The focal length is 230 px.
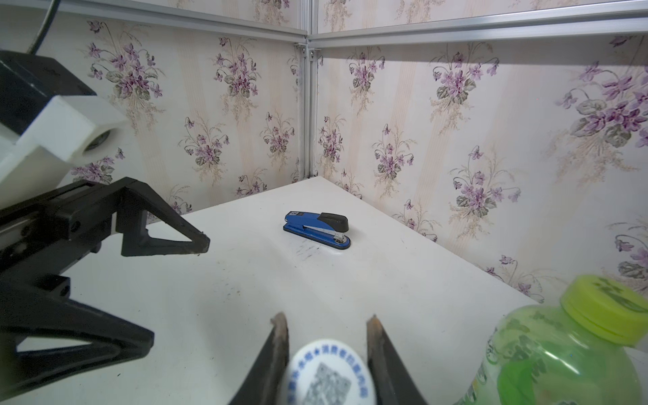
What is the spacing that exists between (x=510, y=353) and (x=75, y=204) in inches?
12.00

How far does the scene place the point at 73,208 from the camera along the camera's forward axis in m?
0.147

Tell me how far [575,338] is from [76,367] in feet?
0.921

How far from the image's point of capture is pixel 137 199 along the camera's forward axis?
0.188 metres

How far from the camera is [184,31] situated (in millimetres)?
504

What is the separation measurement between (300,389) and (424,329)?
1.103ft

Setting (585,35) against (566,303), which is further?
(585,35)

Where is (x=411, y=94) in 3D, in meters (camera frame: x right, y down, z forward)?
(0.189, -0.223, 0.508)

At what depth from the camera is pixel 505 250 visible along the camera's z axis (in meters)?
0.446

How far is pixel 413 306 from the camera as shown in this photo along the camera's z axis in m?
0.370

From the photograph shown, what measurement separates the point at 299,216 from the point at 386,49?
1.346 ft

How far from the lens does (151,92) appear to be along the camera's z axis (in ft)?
1.659

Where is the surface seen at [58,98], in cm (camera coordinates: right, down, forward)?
(-12.8, -4.6, 10.9)

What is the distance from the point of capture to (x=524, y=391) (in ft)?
0.459

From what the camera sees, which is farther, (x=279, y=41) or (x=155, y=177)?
(x=279, y=41)

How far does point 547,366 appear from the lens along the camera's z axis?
5.30 inches

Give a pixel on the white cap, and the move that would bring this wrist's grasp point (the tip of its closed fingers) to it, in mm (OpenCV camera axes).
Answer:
(328, 373), offset (0, -2, -26)

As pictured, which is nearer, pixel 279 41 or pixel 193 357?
pixel 193 357
